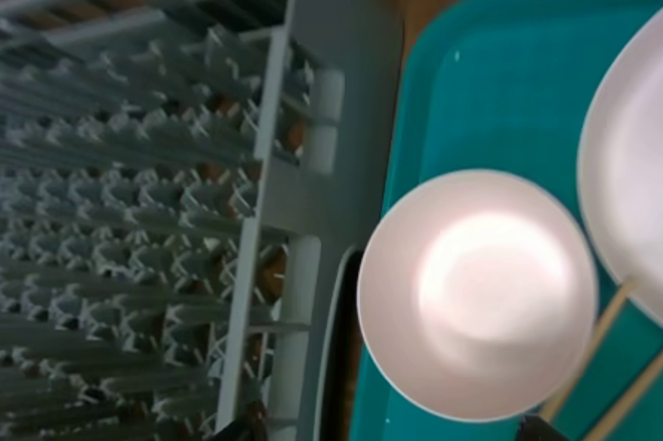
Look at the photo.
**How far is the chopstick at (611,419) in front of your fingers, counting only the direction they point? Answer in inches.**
The chopstick at (611,419) is 4.4 inches ahead.

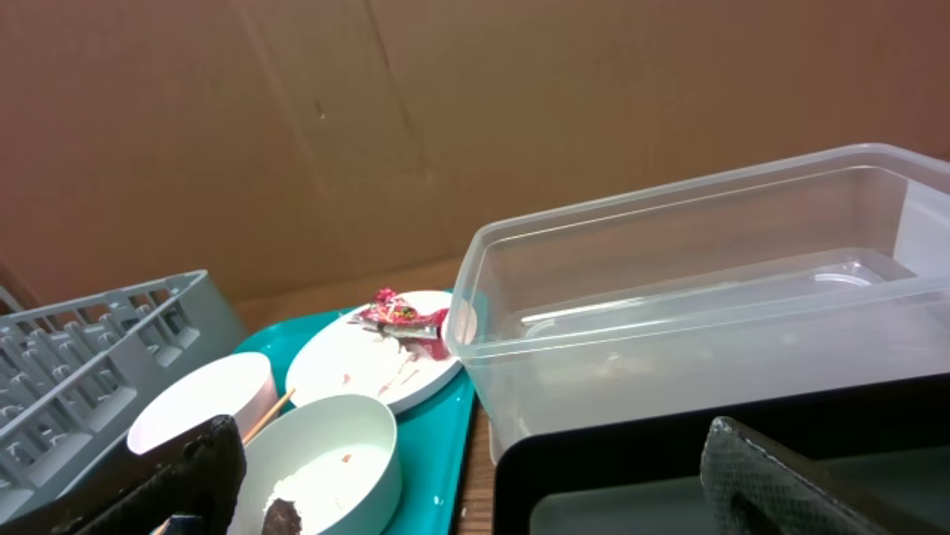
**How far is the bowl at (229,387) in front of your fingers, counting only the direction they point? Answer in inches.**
The bowl at (229,387) is 11.6 inches ahead.

